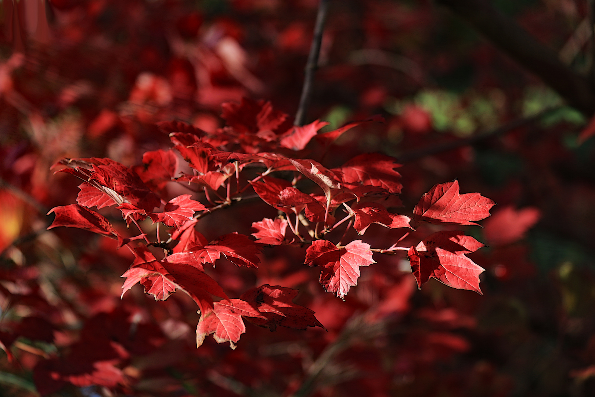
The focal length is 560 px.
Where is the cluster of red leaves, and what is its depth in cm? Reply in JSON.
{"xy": [284, 195], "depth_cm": 50.4}
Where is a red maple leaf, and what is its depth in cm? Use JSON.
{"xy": [170, 278], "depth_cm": 47.1}
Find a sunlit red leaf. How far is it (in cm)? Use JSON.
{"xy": [110, 182], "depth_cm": 51.0}
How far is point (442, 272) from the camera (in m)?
0.497
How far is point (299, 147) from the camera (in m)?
0.602
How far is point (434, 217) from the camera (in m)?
0.513
